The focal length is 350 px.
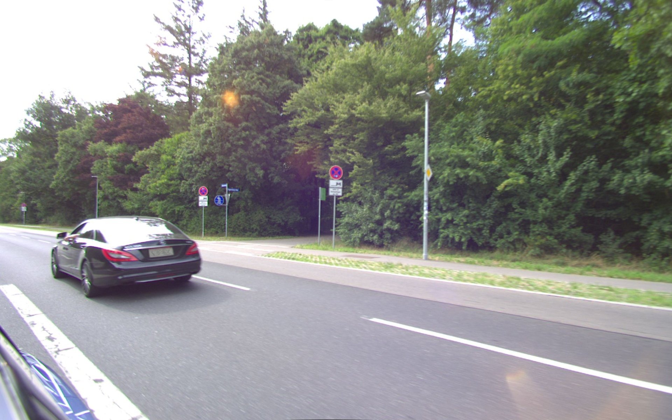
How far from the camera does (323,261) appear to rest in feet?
35.9

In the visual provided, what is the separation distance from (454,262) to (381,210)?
4.35 m

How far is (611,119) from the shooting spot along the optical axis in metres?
10.9

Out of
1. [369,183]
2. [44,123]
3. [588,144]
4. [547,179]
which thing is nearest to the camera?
[588,144]

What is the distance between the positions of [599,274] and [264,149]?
1876 centimetres

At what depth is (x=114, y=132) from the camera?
124ft

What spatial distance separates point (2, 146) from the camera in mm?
73008

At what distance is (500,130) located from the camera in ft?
53.5

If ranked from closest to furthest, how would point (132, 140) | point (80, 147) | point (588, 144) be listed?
point (588, 144) < point (132, 140) < point (80, 147)

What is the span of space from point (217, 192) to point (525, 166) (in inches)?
847

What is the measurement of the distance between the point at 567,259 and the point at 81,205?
50.0 metres

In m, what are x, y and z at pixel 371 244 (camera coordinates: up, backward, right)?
(-1.67, -16.65, 1.95)

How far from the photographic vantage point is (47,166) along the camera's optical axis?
47266mm

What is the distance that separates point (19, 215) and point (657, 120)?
271 ft

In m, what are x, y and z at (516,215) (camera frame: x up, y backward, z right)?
(-0.24, -12.44, 6.63)

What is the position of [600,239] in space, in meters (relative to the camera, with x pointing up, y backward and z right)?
(-1.03, -12.02, 9.30)

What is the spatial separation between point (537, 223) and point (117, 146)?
4256cm

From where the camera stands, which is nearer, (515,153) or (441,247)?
(515,153)

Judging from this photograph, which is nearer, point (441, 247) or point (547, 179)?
point (547, 179)

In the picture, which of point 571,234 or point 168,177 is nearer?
point 571,234

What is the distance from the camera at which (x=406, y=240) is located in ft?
49.0

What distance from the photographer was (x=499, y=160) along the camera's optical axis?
43.2 ft

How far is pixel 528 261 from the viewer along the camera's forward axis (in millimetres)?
11254
